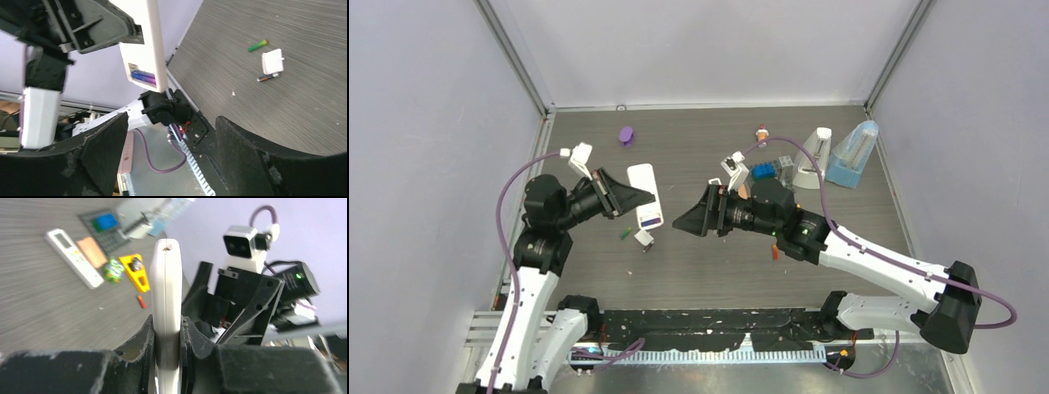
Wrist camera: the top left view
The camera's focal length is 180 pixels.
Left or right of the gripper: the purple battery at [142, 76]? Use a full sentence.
For alignment with the purple battery at [142, 76], the direction of travel is left.
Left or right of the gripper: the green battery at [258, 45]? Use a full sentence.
For alignment with the green battery at [258, 45], the direction of travel is right.
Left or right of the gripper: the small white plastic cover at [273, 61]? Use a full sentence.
For alignment with the small white plastic cover at [273, 61], the direction of travel is right.
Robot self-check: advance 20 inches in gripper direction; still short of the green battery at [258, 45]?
No.
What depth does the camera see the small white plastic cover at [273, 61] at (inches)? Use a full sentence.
Looking through the camera, the small white plastic cover at [273, 61] is about 14.1 inches away.
